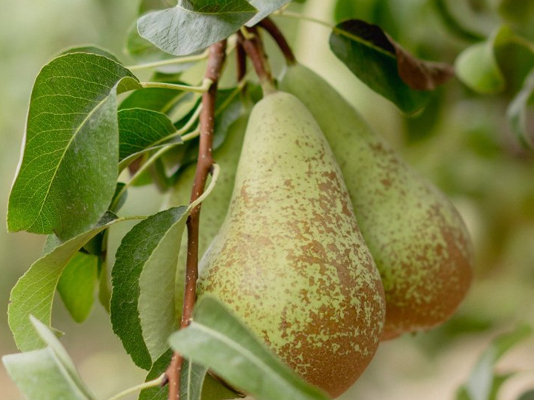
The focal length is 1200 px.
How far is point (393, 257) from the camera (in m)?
0.500
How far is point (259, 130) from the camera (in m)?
0.487
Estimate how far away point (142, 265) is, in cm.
45.0
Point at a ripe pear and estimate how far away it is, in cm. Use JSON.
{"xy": [297, 252], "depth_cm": 43.8}
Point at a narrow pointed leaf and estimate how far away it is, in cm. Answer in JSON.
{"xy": [69, 147], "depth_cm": 44.1}
